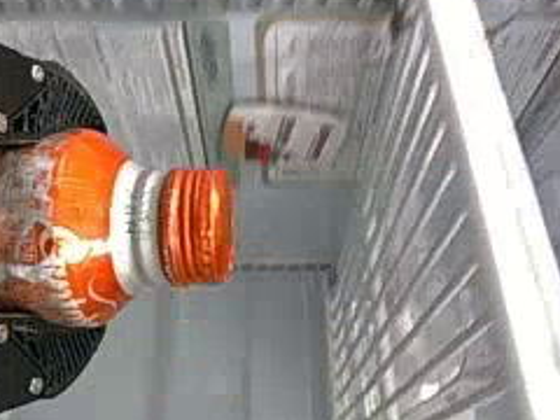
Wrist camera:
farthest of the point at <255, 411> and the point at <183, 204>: the point at <255, 411>
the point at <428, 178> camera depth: 19 centimetres
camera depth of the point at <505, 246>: 12 centimetres
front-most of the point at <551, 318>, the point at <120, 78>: the point at <551, 318>
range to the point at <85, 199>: 13 centimetres
